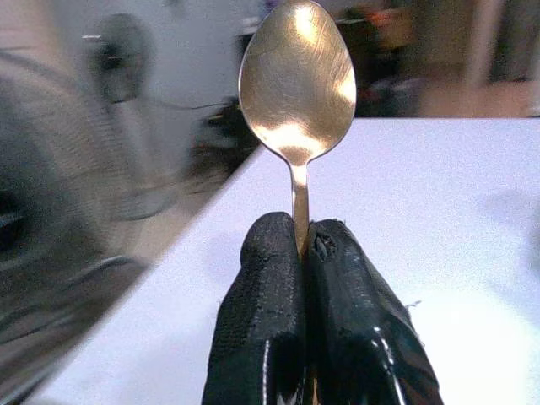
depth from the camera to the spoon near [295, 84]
Close to 117 mm.
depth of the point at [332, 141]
Close to 117 mm.
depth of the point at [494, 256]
Close to 346 mm.
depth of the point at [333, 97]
Close to 117 mm.
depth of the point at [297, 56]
Close to 117 mm.
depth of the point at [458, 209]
Close to 427 mm.
